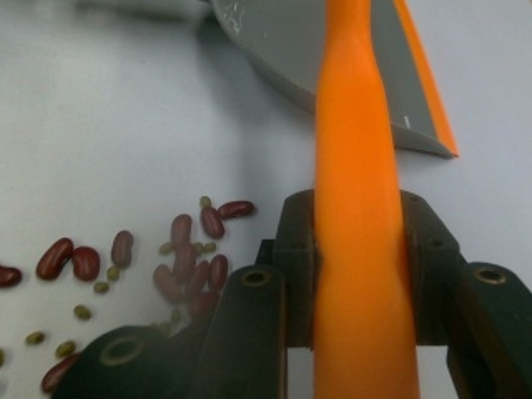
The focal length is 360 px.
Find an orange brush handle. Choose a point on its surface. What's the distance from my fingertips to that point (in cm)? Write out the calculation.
Where the fingertips would meet: pixel (348, 220), depth ~ 11.2 cm
Orange brush handle: pixel (363, 320), depth ~ 7.5 cm
Ahead = object depth - fingertip depth = 7.5 - 11.2 = -3.7 cm
Right of the fingertips ~ 0.0 cm
Down from the fingertips ~ 1.8 cm
Total distance = sqrt(ahead**2 + right**2 + down**2) = sqrt((-3.7)**2 + 0.0**2 + 1.8**2) = 4.1 cm
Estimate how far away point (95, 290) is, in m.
0.134
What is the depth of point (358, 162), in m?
0.089
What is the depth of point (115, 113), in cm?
17.7
